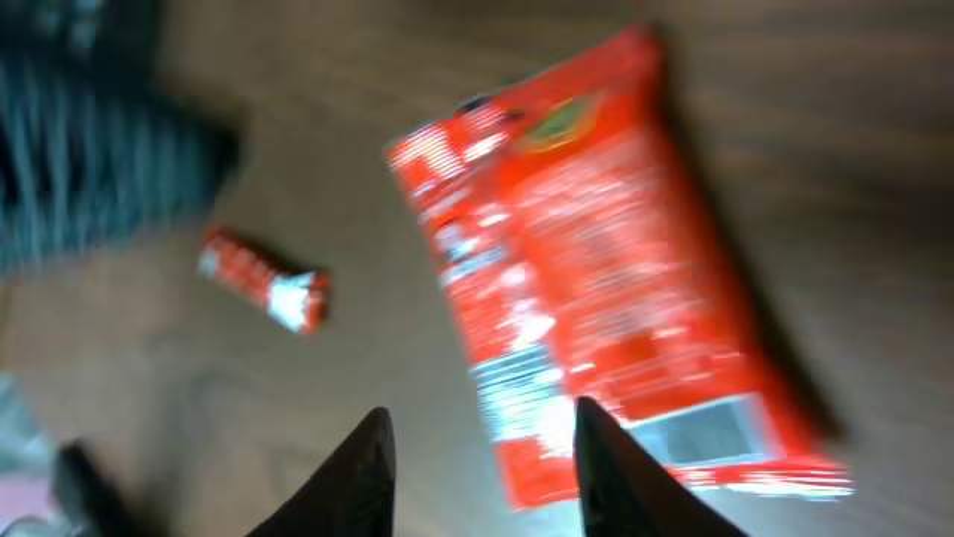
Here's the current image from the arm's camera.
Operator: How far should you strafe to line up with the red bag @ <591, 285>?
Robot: 38 mm to the right
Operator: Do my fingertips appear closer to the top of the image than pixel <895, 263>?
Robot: no
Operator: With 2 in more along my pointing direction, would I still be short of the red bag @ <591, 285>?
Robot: yes
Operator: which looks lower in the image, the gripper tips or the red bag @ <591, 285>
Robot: the gripper tips
